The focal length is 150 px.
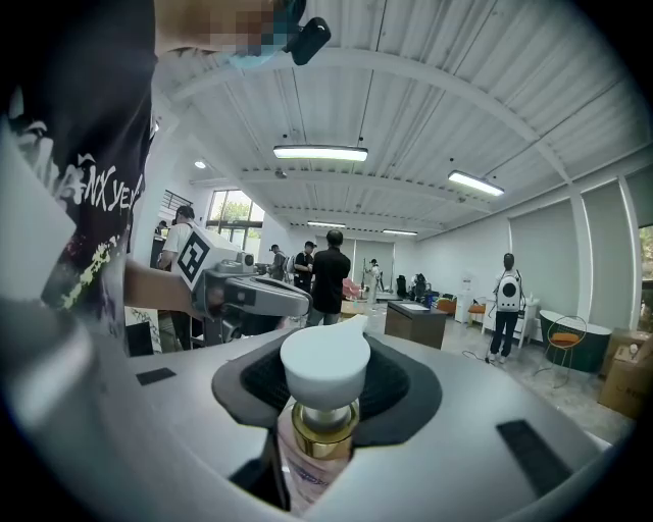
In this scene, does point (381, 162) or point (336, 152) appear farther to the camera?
point (381, 162)

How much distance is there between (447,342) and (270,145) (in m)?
4.575

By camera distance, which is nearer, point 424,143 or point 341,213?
point 424,143

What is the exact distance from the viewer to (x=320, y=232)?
20.069 ft

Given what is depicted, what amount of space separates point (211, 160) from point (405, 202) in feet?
13.495

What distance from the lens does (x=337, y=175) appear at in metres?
2.600

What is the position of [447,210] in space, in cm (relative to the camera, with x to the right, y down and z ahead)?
(315.7, -124.6, 340.2)

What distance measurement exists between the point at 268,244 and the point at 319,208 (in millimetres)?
2971

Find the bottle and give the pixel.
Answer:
[322, 408]

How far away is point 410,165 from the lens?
6.954 ft

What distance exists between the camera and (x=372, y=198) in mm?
3518

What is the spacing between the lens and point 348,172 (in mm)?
2602

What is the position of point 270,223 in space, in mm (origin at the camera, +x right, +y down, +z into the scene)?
(-2472, -1438, 6271)

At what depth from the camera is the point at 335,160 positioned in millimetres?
2304

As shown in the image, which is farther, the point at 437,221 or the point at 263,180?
the point at 437,221

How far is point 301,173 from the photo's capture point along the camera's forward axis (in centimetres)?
261.4

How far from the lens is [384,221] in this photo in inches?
181.47

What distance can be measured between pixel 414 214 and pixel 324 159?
3.163 m
